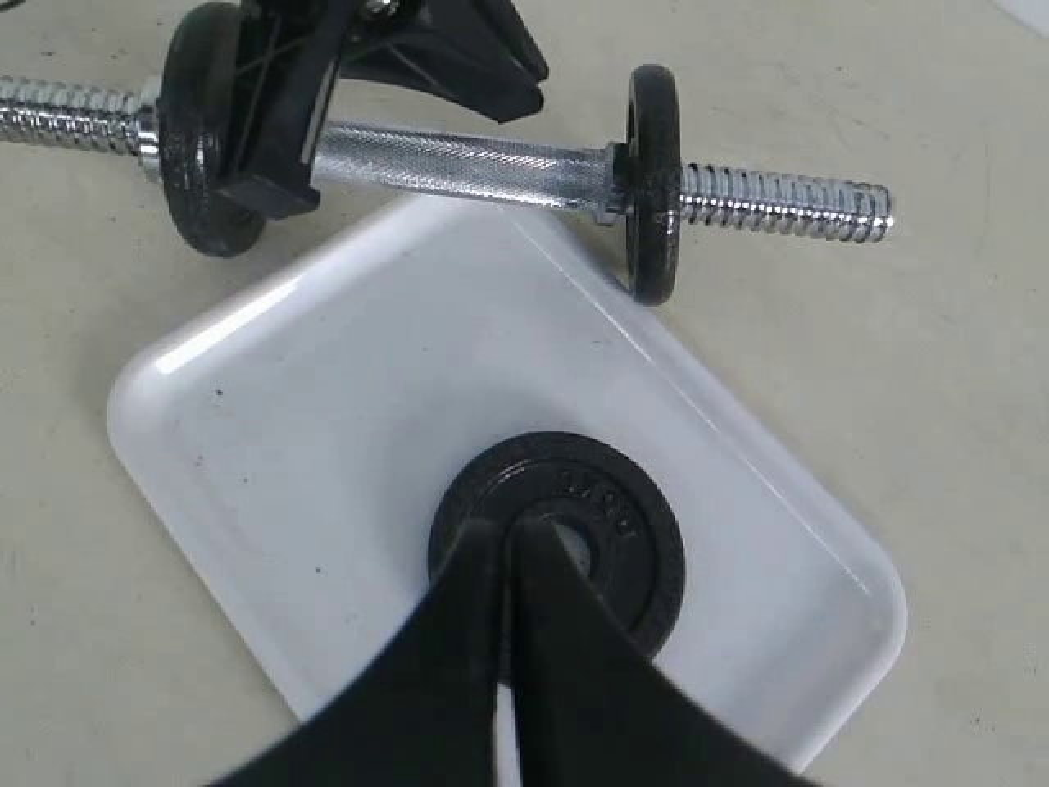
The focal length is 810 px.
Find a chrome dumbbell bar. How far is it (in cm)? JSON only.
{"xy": [459, 161], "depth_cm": 29.7}
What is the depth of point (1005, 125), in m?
0.416
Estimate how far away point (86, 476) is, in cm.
28.9
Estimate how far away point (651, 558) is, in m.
0.290
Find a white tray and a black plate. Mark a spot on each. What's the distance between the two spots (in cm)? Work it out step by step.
White tray: at (328, 428), depth ≈ 30.6 cm
Black plate: at (640, 550), depth ≈ 29.1 cm
Difference in the image plane ≈ 12.3 cm
Depth difference = 30.6 - 29.1 = 1.5 cm
Distance = √(difference in the image plane² + depth difference²) = √(12.3² + 1.5²) = 12.4 cm
